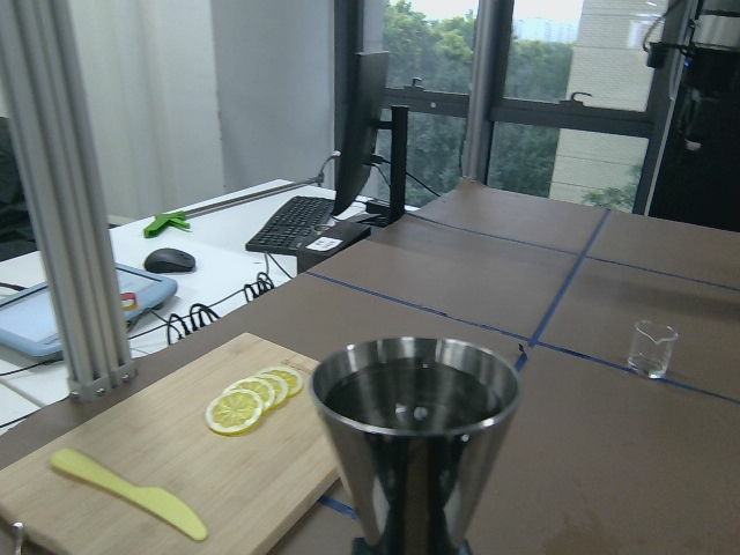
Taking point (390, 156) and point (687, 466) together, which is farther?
point (390, 156)

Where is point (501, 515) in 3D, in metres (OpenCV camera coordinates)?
(0.116, 0.209, 0.479)

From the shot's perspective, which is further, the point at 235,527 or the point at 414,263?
the point at 414,263

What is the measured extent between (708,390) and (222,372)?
0.598m

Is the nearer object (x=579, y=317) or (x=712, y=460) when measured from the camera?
(x=712, y=460)

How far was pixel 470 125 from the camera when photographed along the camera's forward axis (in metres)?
1.464

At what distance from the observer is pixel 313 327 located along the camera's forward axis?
763 mm

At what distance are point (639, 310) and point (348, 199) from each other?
60.9 cm

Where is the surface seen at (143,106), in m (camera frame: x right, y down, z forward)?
(-1.034, -0.793, 2.451)

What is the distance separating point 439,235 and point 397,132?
0.942 feet

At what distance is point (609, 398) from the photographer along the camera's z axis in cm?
64.7

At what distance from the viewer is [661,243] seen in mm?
1182

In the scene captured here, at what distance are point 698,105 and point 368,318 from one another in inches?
21.79

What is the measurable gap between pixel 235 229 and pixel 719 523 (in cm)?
119.3

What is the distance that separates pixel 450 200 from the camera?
1.404 m

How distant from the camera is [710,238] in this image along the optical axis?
1.226m

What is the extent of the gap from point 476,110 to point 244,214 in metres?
0.700

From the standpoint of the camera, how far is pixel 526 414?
0.611 metres

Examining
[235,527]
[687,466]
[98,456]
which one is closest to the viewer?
[235,527]

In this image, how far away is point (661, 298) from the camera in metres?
0.915

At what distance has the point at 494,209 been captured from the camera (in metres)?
1.349

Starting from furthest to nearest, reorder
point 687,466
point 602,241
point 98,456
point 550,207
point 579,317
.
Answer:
point 550,207
point 602,241
point 579,317
point 687,466
point 98,456

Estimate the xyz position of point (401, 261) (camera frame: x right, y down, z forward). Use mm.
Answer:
(58, -35, 1004)
